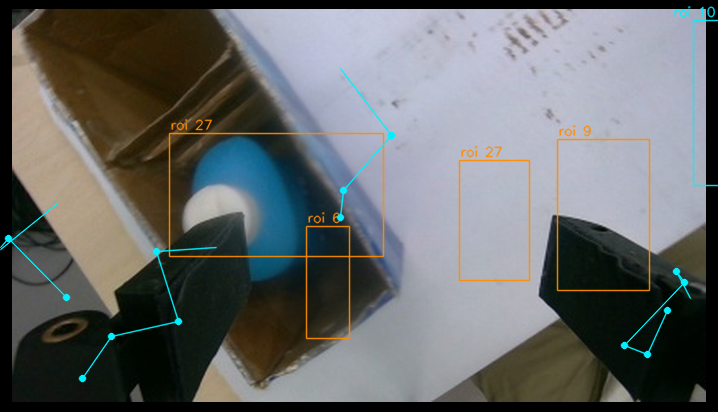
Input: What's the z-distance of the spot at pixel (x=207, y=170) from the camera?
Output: 197 millimeters.
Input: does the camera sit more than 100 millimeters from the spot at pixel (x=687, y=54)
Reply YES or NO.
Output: YES.
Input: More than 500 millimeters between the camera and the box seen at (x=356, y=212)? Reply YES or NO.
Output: NO.
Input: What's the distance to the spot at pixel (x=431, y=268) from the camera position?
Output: 346 millimeters.
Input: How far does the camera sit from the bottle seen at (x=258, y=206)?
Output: 177 millimeters.
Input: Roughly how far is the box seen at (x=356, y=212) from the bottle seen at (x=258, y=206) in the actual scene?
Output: 52 millimeters.
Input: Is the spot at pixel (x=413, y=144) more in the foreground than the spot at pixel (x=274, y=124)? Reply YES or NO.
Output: NO.
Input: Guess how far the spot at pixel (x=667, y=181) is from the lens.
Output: 325 millimeters.
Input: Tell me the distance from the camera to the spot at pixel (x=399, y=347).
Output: 351 millimeters.
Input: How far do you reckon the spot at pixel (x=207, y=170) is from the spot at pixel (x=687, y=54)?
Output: 418 millimeters.
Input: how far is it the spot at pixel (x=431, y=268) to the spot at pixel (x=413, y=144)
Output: 122 millimeters.
